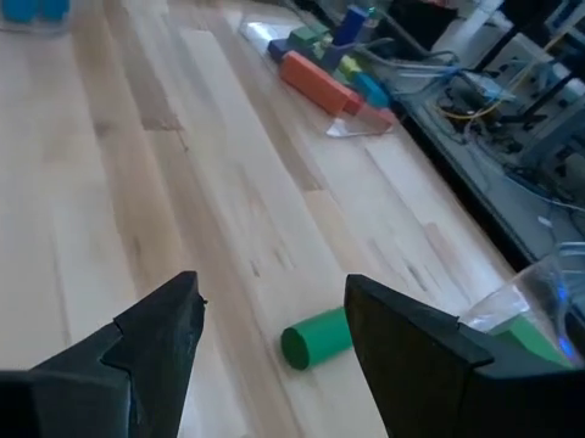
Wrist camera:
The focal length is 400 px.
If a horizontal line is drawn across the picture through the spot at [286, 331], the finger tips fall above it.
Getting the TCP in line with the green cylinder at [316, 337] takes 2 inches to the right and 4 inches down.
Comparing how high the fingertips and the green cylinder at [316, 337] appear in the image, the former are higher.
